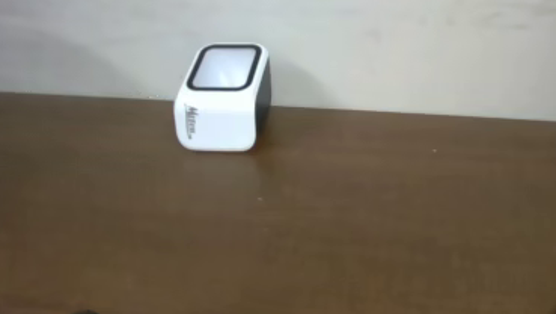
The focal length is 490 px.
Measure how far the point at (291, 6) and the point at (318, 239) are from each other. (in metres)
0.322 m.
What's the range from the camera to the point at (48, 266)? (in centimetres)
40.8 cm.
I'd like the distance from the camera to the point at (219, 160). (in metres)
0.542 m.
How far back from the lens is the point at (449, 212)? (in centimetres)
41.8 cm.
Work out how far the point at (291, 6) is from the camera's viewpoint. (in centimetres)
60.3 cm.
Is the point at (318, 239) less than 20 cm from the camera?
No.
